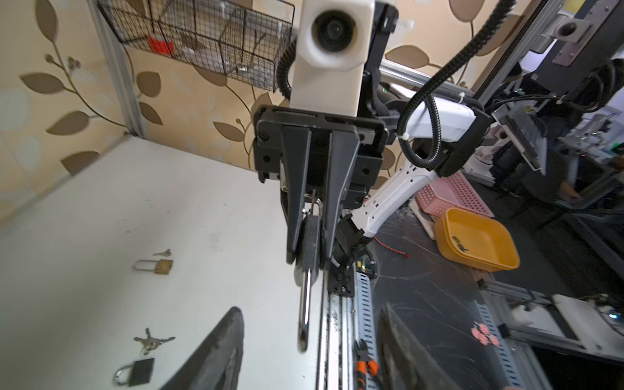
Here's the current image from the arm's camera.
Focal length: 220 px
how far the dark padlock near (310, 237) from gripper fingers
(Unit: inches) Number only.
1.4
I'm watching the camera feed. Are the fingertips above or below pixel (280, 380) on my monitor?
above
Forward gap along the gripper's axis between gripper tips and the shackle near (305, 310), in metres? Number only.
0.006
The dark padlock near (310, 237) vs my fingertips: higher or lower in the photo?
higher
